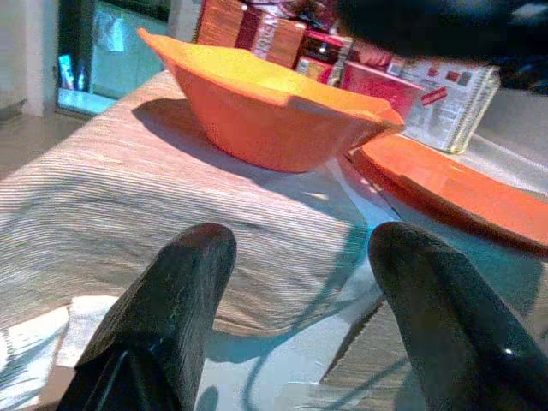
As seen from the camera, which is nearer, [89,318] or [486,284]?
[486,284]

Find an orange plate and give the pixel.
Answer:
(445, 180)

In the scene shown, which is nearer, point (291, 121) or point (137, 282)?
point (137, 282)

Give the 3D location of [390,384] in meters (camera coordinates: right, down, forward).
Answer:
(0.100, 0.160, 0.306)

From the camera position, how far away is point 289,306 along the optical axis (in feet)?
0.709

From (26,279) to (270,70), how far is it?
0.255 metres

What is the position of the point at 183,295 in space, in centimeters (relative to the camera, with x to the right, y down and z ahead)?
(-1.8, 1.7, 6.5)

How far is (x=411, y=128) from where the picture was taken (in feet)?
1.914

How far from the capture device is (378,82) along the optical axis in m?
0.472

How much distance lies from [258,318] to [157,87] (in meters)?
0.236

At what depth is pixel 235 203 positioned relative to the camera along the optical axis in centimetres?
18.5

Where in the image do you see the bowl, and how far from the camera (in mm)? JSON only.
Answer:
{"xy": [258, 112], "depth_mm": 185}

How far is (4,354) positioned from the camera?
0.174 metres

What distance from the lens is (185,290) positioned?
6.6cm

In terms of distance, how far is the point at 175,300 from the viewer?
0.064 m

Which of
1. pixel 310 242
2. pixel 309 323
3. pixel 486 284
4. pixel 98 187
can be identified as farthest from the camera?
pixel 309 323

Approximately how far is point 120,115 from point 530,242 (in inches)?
11.39

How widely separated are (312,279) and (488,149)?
54.1cm

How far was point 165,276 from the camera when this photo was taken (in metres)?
0.069
